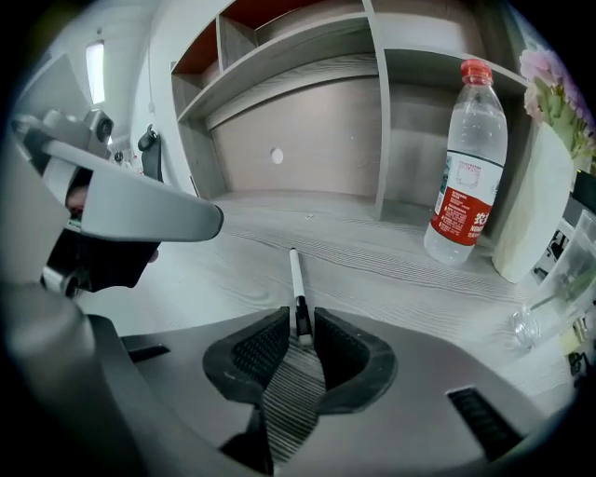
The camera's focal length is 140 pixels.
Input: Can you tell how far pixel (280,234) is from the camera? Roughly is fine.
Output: around 9 inches
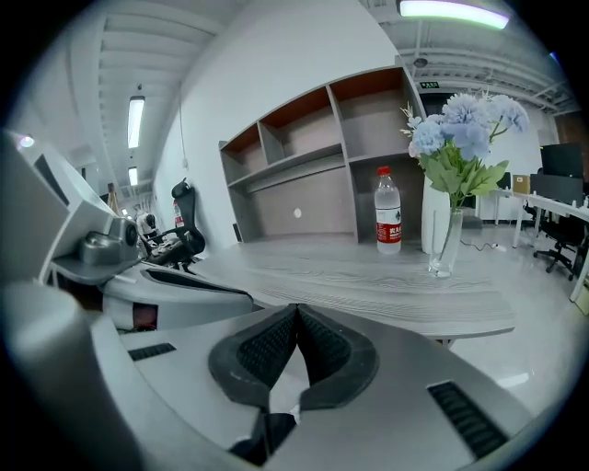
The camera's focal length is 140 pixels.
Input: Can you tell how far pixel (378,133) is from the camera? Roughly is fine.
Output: around 16 inches
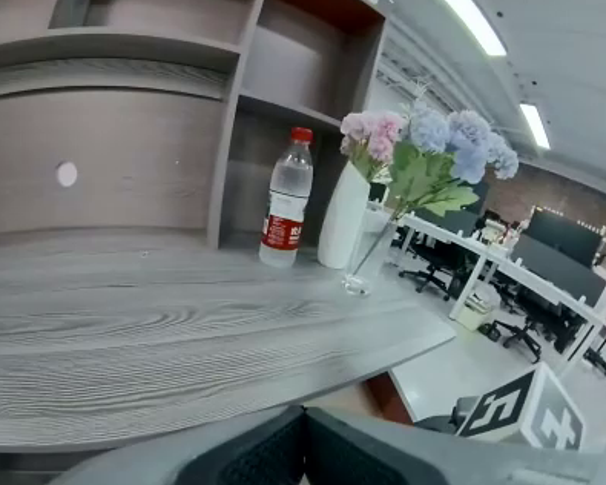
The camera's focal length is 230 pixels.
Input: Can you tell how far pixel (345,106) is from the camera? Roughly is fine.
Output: around 20 inches
